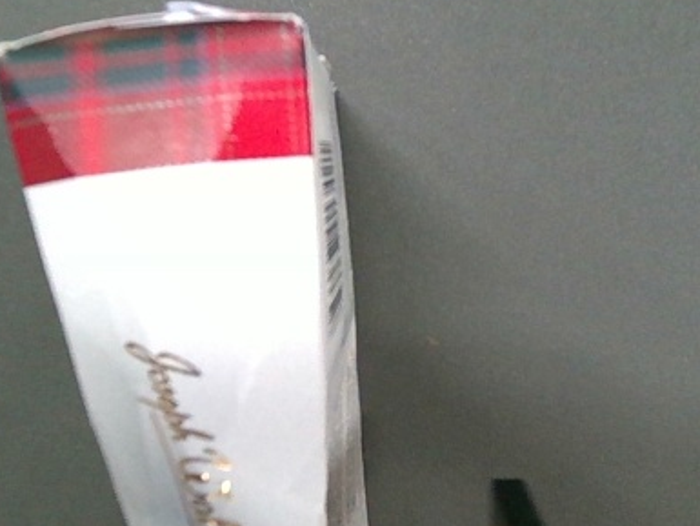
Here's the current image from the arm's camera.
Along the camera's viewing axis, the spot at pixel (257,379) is 9 centimeters out.
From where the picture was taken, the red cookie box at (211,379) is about 9 centimeters away.
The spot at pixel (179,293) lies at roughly 9 centimeters from the camera.
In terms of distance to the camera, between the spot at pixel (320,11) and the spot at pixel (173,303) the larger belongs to the spot at pixel (320,11).
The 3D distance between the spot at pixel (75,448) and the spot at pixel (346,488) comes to 13 centimeters.
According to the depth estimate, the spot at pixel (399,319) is 20 centimeters from the camera.
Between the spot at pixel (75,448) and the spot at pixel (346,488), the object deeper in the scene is the spot at pixel (75,448).
